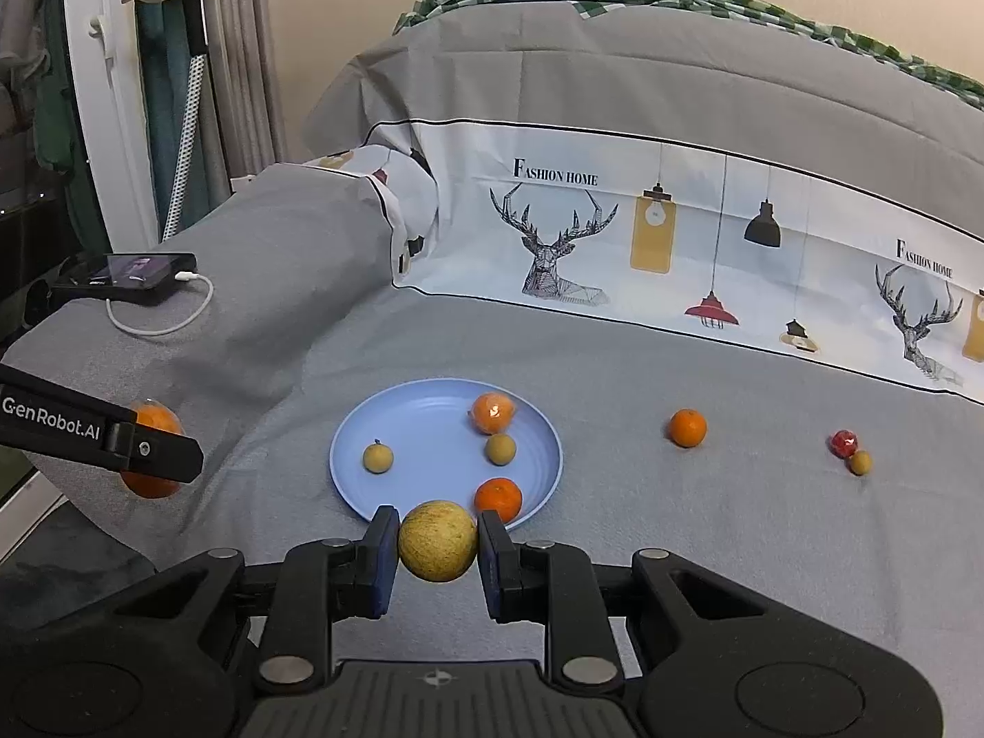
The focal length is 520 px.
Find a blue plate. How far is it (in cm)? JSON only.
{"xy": [425, 421], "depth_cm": 49.3}
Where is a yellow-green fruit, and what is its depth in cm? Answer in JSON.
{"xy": [436, 540], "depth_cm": 12.4}
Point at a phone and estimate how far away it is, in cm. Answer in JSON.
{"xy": [129, 280], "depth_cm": 39.4}
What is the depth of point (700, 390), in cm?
52.8
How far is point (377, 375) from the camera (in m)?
0.56
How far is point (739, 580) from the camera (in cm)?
33.9
